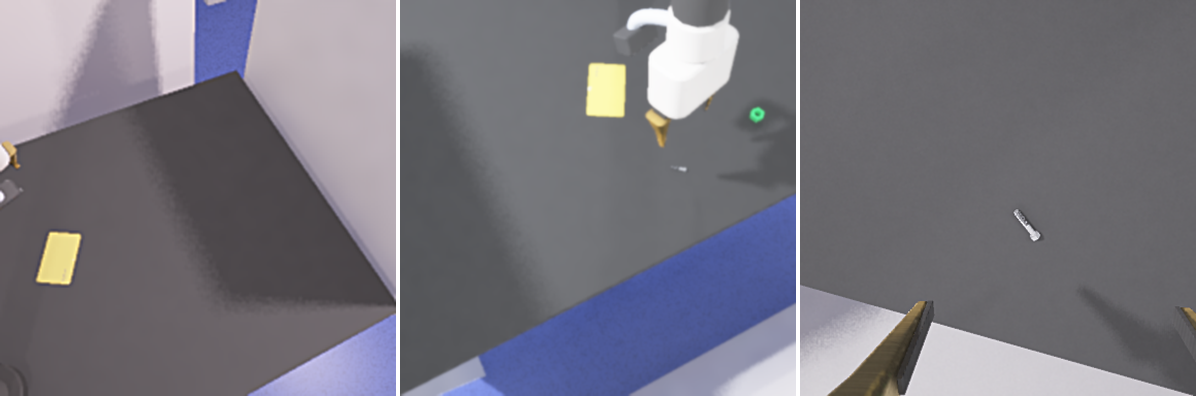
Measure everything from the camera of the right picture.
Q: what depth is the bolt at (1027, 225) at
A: roughly 0.190 metres
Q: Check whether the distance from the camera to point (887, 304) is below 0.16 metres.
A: no
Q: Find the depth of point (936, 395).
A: roughly 0.455 metres
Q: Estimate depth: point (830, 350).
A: roughly 0.468 metres
